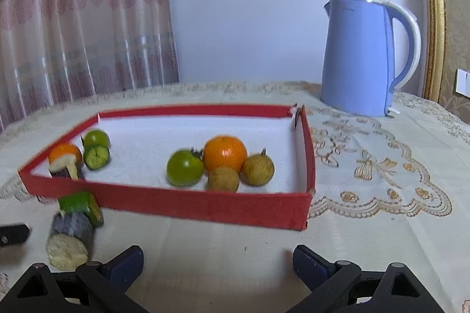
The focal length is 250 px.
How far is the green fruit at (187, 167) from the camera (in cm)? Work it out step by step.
Real size ≈ 3.3 cm
Edges: (166, 168), (203, 167)
Apparent size = √((203 - 166)² + (168 - 167)²) = 37 px
Depth = focal length · real size / apparent size = 250 · 3.3 / 37 = 22.3 cm
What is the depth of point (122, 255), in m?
0.107
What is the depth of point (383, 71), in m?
0.331
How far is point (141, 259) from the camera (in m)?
0.120
